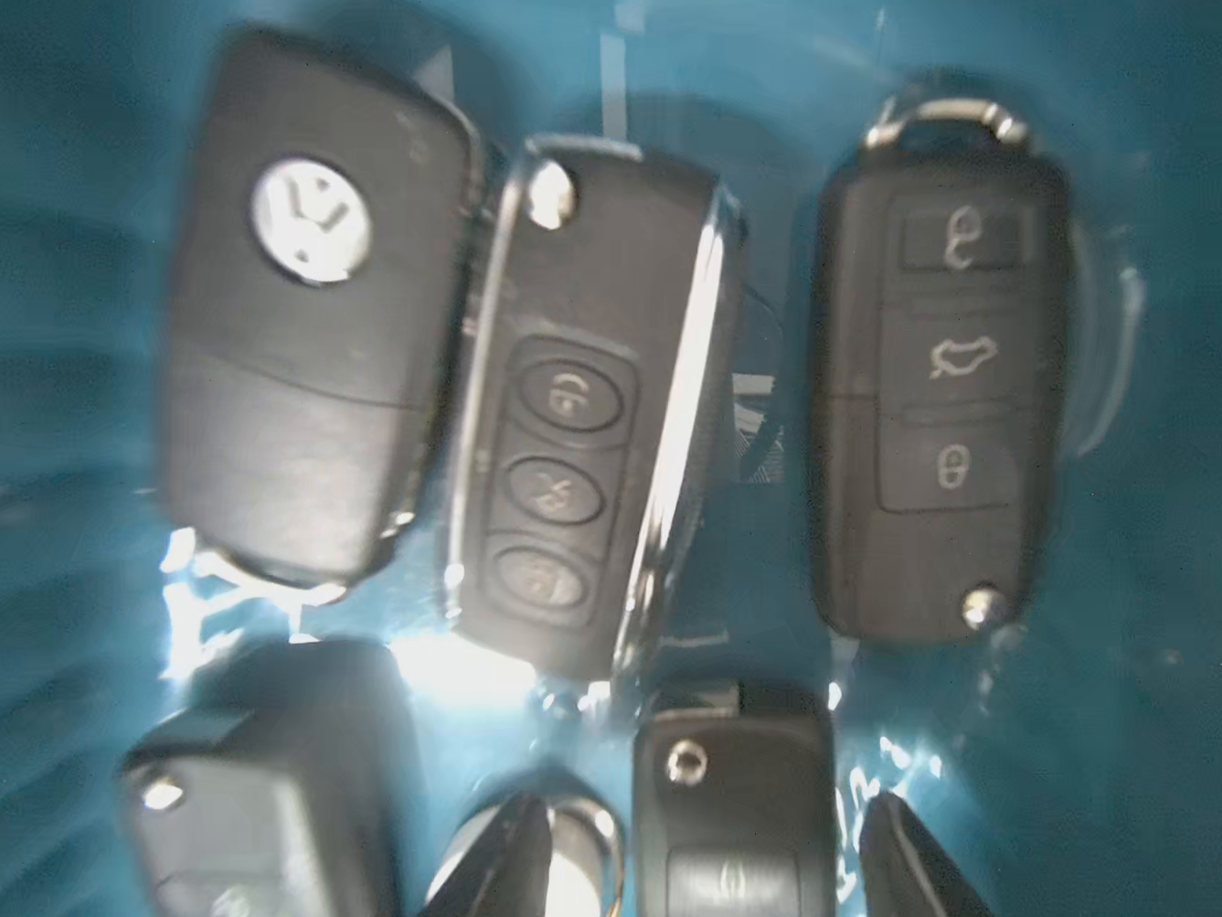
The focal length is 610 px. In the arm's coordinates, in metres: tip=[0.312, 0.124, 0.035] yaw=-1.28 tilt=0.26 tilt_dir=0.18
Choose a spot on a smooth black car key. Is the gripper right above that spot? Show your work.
Smooth black car key: pixel (738, 848)
Where the gripper would land: (703, 804)
Gap right in the picture ≈ 0.006 m
Gap up in the picture ≈ -0.008 m
Picture right, in the arm's axes = (cos(yaw), sin(yaw)) = (cos(-1.28), sin(-1.28)) = (0.287, -0.958)
Picture up, in the arm's axes = (-sin(yaw), cos(yaw)) = (0.958, 0.287)
Move = gap right × picture right + gap up × picture up = 0.006 × (0.287, -0.958) + (-0.008) × (0.958, 0.287) = (-0.006, -0.008) m
Goal = tip + move = (0.312, 0.124) + (-0.006, -0.008) = (0.306, 0.116) m
Length of the move = √((-0.006)² + (-0.008)²) = 0.010 m
Lined up (within 0.02 m)? 0.010 < 0.02, so yes
